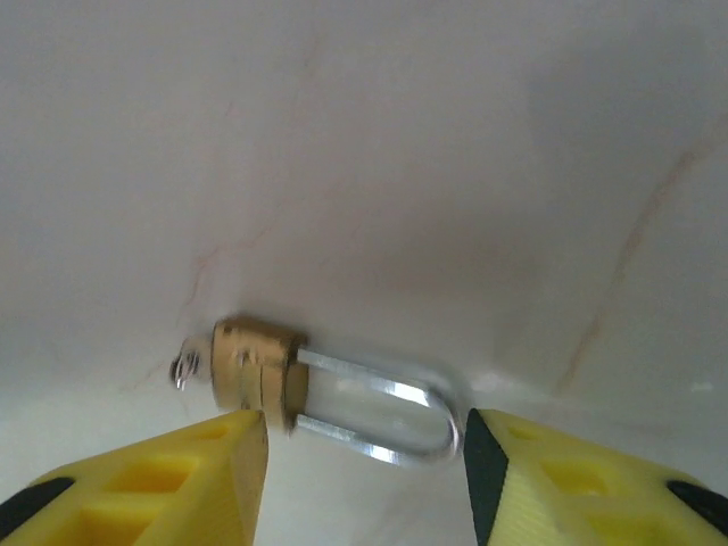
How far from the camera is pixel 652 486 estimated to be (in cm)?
6.2

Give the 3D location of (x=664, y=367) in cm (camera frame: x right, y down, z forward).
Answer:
(6.1, 1.9, 8.9)

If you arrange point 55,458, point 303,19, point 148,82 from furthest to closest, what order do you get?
point 55,458, point 148,82, point 303,19

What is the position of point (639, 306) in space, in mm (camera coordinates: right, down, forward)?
(55, 7, 87)

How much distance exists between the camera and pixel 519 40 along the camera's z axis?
82mm

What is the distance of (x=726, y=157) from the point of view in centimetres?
7.4

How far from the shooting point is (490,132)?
8.9 centimetres

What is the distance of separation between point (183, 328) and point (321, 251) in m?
0.06

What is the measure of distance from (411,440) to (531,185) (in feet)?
0.24

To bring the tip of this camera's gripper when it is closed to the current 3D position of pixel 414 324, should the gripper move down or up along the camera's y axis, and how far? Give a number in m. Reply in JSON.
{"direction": "up", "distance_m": 0.021}

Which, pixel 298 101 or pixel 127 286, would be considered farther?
pixel 127 286

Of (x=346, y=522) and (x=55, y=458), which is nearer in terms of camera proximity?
(x=346, y=522)

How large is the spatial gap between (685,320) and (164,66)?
135 mm

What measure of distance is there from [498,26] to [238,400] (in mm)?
114

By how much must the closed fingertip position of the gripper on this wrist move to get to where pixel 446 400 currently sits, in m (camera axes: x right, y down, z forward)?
(0.020, -0.001, 0.019)

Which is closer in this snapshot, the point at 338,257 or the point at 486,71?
the point at 486,71

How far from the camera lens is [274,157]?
112 mm

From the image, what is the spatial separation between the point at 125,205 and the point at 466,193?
108 millimetres

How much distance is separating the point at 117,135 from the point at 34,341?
0.12 m

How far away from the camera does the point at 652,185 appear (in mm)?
80

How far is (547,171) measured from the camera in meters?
0.09

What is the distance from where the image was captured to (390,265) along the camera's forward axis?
10.8cm

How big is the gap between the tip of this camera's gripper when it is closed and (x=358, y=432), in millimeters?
38

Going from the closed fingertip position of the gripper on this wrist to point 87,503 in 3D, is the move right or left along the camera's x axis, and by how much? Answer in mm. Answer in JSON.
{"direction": "left", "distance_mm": 38}

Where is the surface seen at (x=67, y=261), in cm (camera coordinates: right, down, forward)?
(-10.9, -0.4, 16.4)

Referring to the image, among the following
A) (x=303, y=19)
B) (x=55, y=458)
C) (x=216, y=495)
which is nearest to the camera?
(x=216, y=495)

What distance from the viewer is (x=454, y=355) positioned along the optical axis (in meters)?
0.11
